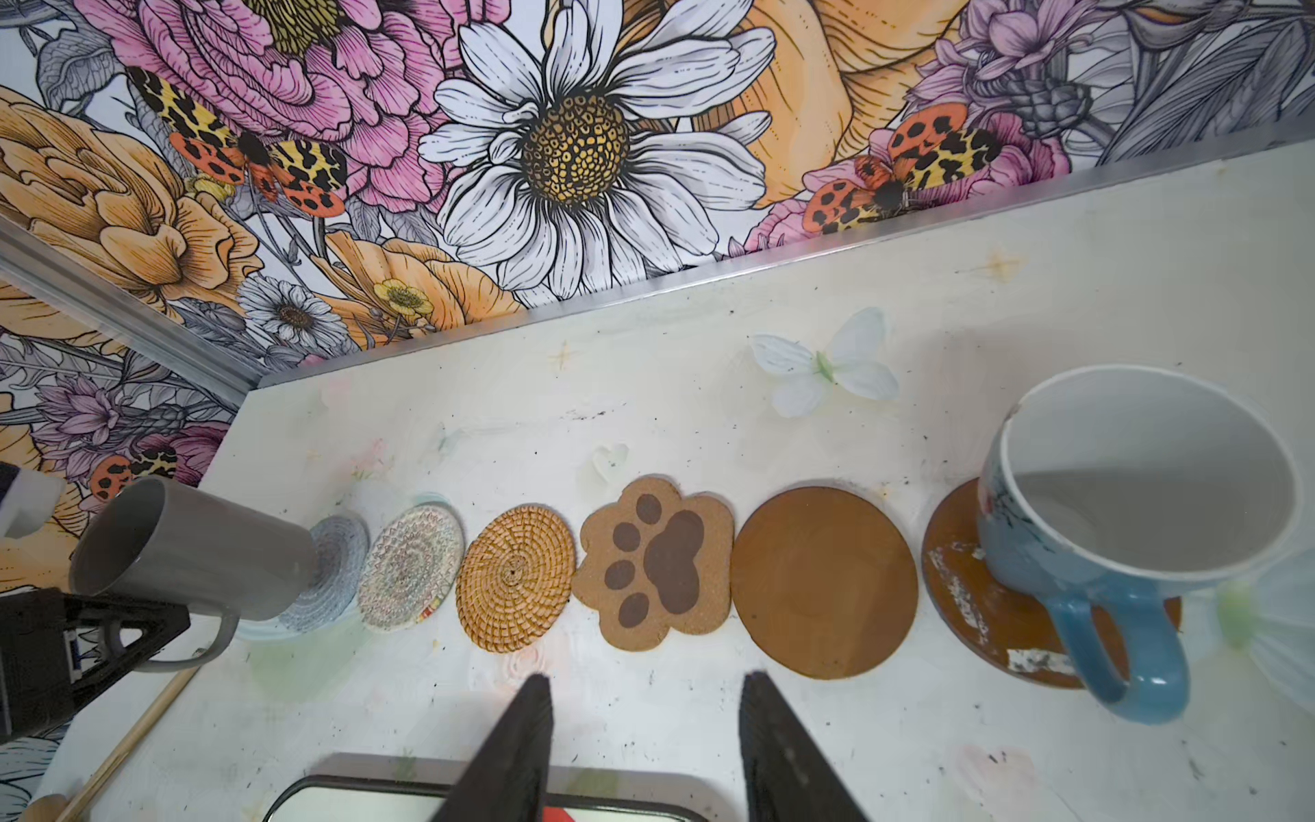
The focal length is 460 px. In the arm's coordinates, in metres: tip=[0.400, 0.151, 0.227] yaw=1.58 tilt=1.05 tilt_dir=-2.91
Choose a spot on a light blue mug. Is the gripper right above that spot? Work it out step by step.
Light blue mug: pixel (1139, 489)
Where the gripper would land: (770, 720)
Offset right in the image ≈ 0.185 m
Offset up in the image ≈ 0.082 m
Image right, in the arm's axes = (cos(yaw), sin(yaw)) = (cos(1.58), sin(1.58)) = (-0.009, 1.000)
Image up, in the arm's axes = (-sin(yaw), cos(yaw)) = (-1.000, -0.009)
Move = offset right × image right + offset up × image up = 0.185 × (-0.009, 1.000) + 0.082 × (-1.000, -0.009) = (-0.084, 0.184) m
Target = tip + move = (0.400, 0.151) + (-0.084, 0.184) = (0.316, 0.335) m
Length of the move = √((-0.084)² + 0.184²) = 0.202 m
Lined up (within 0.02 m)? 0.202 ≥ 0.02, so no
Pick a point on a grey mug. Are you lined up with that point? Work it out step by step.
Grey mug: pixel (180, 546)
Where the gripper would land: (770, 720)
Offset right in the image ≈ -0.362 m
Offset up in the image ≈ 0.098 m
Image right, in the arm's axes = (cos(yaw), sin(yaw)) = (cos(1.58), sin(1.58)) = (-0.009, 1.000)
Image up, in the arm's axes = (-sin(yaw), cos(yaw)) = (-1.000, -0.009)
Move = offset right × image right + offset up × image up = -0.362 × (-0.009, 1.000) + 0.098 × (-1.000, -0.009) = (-0.095, -0.363) m
Target = tip + move = (0.400, 0.151) + (-0.095, -0.363) = (0.305, -0.212) m
Length of the move = √((-0.095)² + (-0.363)²) = 0.375 m
Lined up (within 0.02 m)? 0.375 ≥ 0.02, so no
